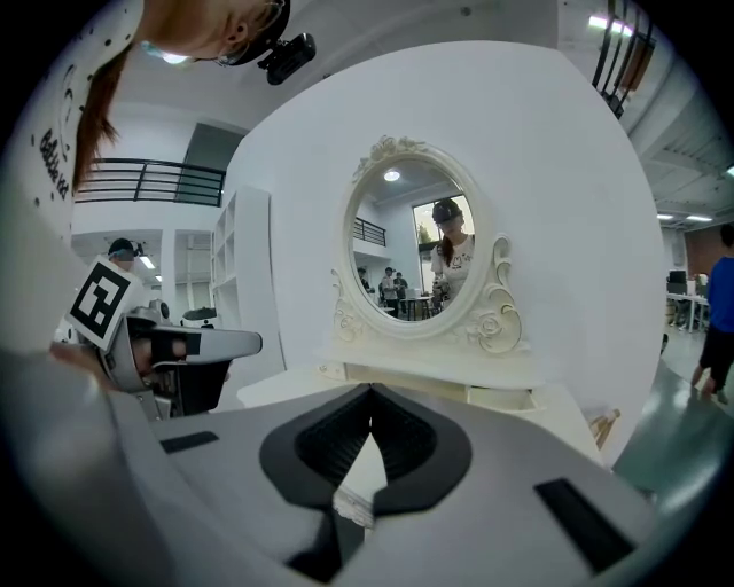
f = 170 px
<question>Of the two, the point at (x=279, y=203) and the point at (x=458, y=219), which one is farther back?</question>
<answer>the point at (x=279, y=203)</answer>
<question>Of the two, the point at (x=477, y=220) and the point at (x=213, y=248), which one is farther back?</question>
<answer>the point at (x=213, y=248)</answer>
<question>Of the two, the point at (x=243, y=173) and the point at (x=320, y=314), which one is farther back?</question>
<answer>the point at (x=243, y=173)</answer>
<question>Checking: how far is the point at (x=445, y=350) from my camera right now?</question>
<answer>roughly 48.3 cm</answer>
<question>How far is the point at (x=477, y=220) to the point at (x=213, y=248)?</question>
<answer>roughly 204.6 cm</answer>
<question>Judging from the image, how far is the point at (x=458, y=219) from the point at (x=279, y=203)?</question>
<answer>roughly 110.0 cm</answer>
